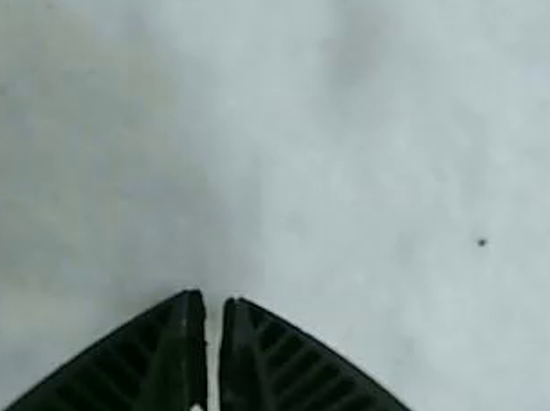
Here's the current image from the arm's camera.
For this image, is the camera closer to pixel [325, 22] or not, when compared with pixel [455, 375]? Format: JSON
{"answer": true}
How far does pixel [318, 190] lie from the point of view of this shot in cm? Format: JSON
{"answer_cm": 12.5}
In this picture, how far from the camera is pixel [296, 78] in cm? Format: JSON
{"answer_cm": 11.7}
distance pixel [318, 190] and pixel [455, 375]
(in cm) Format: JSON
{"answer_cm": 4.1}
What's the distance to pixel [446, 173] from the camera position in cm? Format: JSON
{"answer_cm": 12.4}
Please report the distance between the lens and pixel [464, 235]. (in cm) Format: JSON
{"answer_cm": 12.8}
